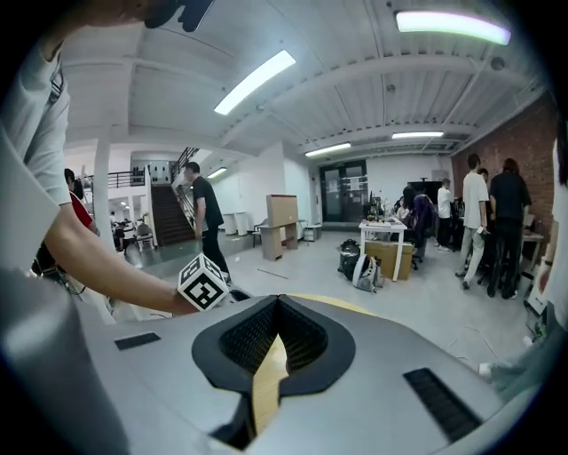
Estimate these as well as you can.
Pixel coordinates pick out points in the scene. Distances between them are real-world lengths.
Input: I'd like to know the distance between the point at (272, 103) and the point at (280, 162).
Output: Approximately 1.630 metres
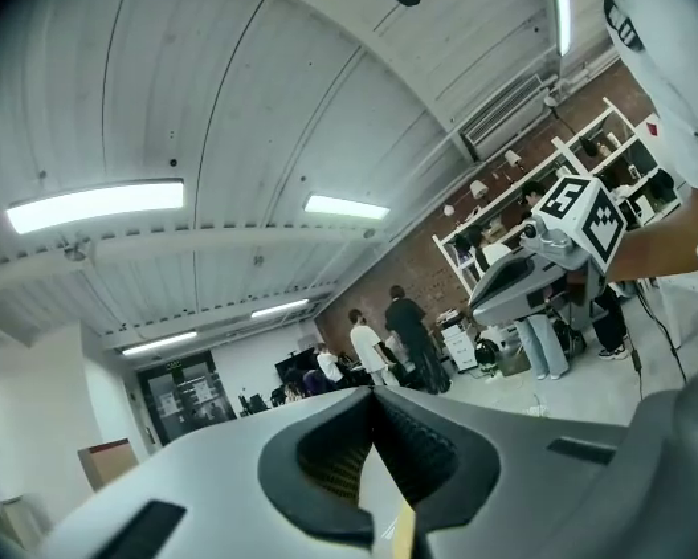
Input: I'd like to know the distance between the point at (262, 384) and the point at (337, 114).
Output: Approximately 5.339 metres
